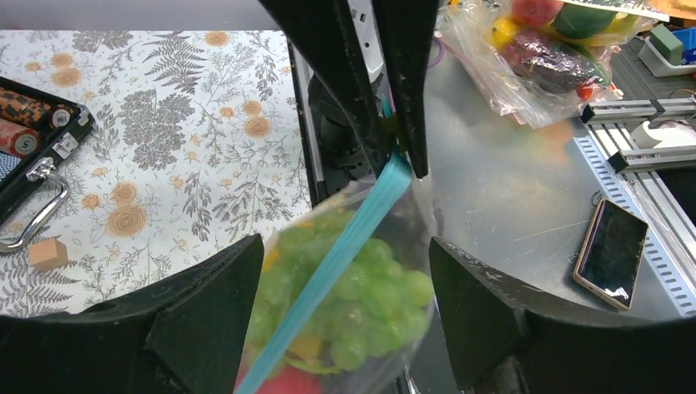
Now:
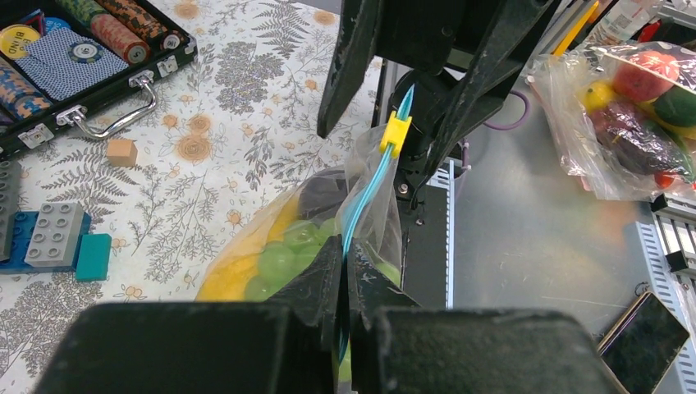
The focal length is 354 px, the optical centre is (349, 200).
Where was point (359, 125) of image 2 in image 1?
[288, 137]
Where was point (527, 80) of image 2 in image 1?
[435, 37]
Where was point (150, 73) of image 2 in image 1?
[48, 160]
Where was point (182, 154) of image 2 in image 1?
[117, 232]
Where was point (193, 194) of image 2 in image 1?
[143, 269]
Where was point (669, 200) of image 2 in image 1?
[594, 108]
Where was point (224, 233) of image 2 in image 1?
hidden
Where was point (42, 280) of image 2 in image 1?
out of view
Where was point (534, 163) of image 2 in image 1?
[467, 115]
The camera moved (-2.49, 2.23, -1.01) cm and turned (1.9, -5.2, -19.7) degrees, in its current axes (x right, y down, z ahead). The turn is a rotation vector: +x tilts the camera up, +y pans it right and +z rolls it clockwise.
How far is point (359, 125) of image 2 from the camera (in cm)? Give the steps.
Match in image 1: (288, 137)
Lens distortion: small
Without the rotation = (288, 137) rotated by (-1.9, 5.2, 19.7) degrees = (343, 138)
Shift in x = 343 - 359 = -16 px
Pixels from centre = 343 - 349 = -6 px
Depth = (focal length * move right - pixels from centre * move ahead) / shift = (354 * (-2.49) - (-6) * (-1.01)) / (-16) = (-881.46 - 6.06) / (-16) = -887.52 / (-16) = 55.5 cm
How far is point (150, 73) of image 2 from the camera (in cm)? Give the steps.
Match in image 1: (48, 160)
Lens distortion: small
Without the rotation = (48, 160) rotated by (-1.9, 5.2, 19.7) degrees = (127, 87)
Shift in x = 127 - 150 = -23 px
Pixels from centre = 127 - 349 = -222 px
Depth = (focal length * move right - pixels from centre * move ahead) / shift = (354 * (-2.49) - (-222) * (-1.01)) / (-23) = (-881.46 - 224.22) / (-23) = -1105.68 / (-23) = 48.1 cm
